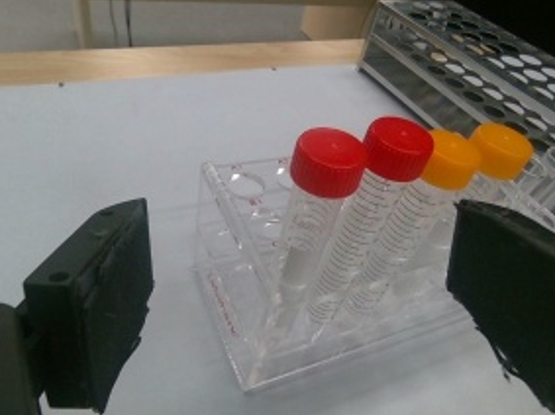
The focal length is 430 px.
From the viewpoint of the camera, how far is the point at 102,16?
1529mm

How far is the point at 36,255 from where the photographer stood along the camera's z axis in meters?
0.223

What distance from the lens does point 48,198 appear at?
0.834ft

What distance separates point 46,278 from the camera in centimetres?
6.2

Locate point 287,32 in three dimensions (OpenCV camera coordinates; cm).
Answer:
(5.0, -96.8, 237.9)

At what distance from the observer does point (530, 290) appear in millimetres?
78

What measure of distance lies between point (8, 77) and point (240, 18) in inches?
87.43

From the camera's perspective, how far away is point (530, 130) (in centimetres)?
31.8

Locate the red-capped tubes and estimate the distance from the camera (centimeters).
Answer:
(361, 151), 12.3 centimeters

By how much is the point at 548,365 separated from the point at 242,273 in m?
0.141

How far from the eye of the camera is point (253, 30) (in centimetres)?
230.9

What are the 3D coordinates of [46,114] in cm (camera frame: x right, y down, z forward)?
(-17.4, -7.0, 31.3)

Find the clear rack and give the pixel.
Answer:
(253, 278)

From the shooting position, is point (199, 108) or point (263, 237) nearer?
point (263, 237)

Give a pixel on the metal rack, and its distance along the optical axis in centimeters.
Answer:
(528,73), 34.3 centimeters

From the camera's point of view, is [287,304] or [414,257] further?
[414,257]

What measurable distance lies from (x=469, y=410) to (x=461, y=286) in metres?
0.147

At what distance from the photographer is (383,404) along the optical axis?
203mm

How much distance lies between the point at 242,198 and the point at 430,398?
0.136 m

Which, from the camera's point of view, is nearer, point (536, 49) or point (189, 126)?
point (189, 126)
